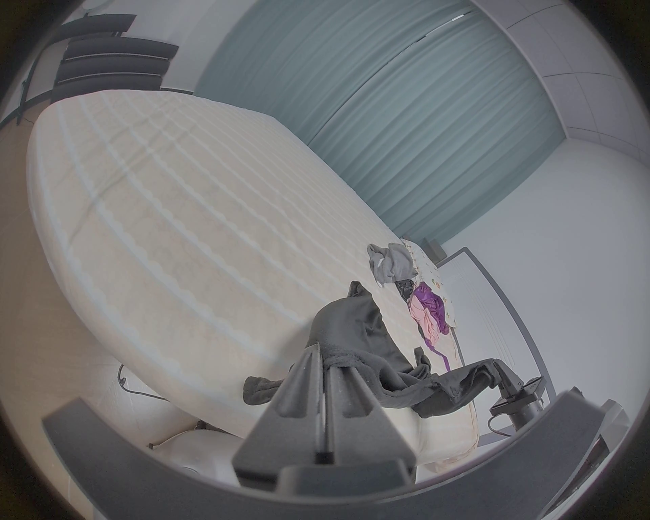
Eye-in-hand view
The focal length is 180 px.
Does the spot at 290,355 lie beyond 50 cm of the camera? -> no
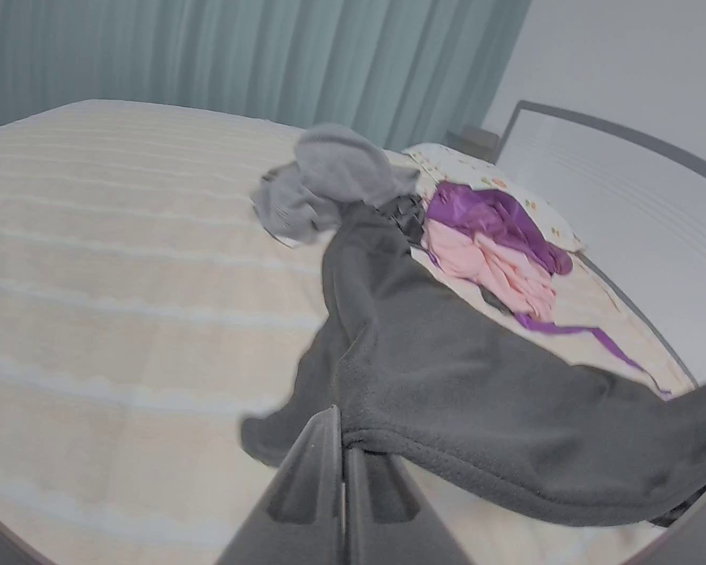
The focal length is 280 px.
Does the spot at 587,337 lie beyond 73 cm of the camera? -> no
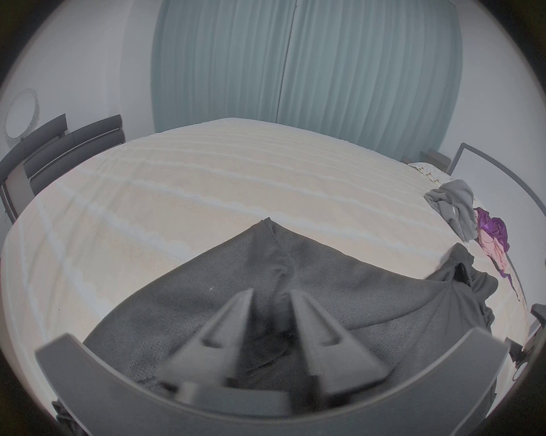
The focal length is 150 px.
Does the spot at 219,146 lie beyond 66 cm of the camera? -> no
